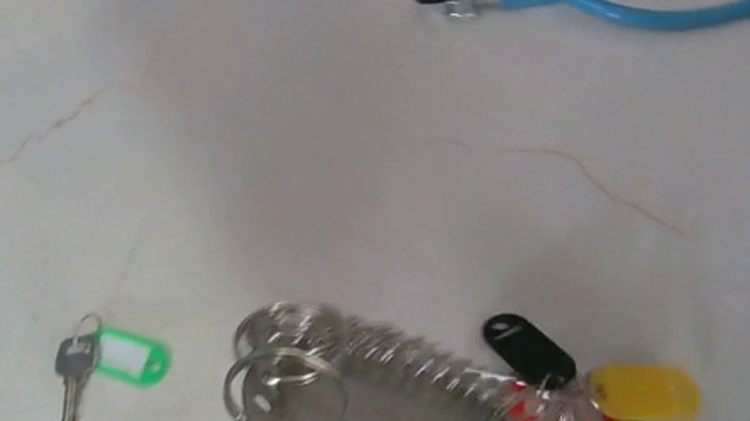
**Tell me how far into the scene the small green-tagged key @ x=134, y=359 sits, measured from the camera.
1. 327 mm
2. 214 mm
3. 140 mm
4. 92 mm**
1

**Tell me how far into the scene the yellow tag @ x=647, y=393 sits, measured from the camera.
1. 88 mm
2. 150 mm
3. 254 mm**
3

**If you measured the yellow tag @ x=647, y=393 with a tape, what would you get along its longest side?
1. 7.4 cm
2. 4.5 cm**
2

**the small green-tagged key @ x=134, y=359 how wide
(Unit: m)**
0.023 m

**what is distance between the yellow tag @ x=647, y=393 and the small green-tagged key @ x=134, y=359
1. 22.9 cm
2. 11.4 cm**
1

